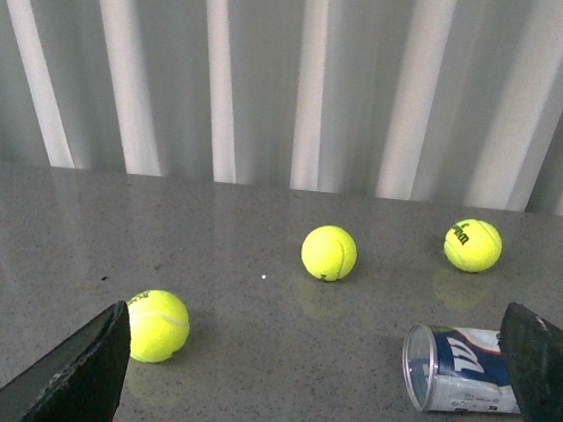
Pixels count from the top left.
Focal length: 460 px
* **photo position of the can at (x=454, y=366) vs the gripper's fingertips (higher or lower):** lower
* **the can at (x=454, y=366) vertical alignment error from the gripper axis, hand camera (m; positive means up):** -0.21
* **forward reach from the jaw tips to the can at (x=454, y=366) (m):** 0.18
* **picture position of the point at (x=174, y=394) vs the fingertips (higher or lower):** lower
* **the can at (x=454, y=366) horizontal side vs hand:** right
